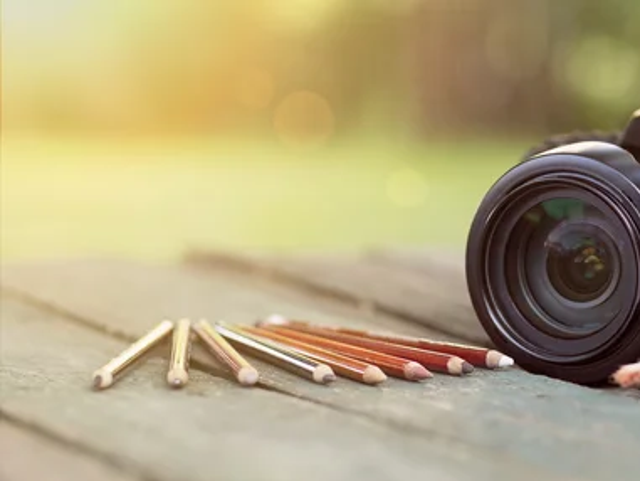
Query: For the log: distance between the spot at (605, 303) and the lens barrel @ (590, 263) in metres? Answer in JSON.
Result: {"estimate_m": 0.020}
Query: For this image, determine the depth of the lens barrel. Report lengths in metres. Answer in JSON.
Result: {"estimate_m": 0.775}
Query: Depth estimate for the red pencil @ (412, 342), please. Report lengths in metres. Answer in JSON.
Result: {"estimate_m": 0.788}
Query: the depth at the spot at (508, 195) in metres? Answer in JSON.
Result: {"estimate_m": 0.768}
Query: At what distance from the camera does the lens front glass @ (568, 263) appear in metres? Answer in JSON.
Result: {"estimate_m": 0.781}
Query: Can you tell how far the spot at (590, 274) is from the camera in metres? Answer in JSON.
Result: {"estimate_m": 0.776}
